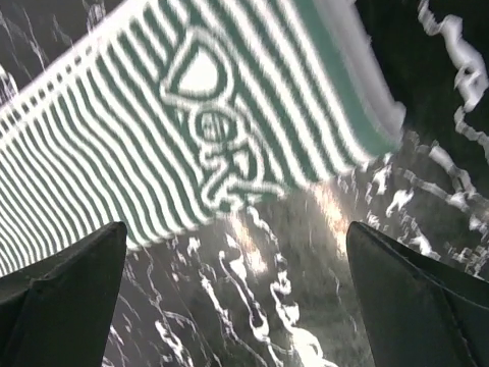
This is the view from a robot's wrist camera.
The gripper's remaining advance to be level with the striped towel at pixel (228, 90) is 153 millimeters.
Relative to the jaws, the side-to-side position of the striped towel at pixel (228, 90) is 6 millimeters left.
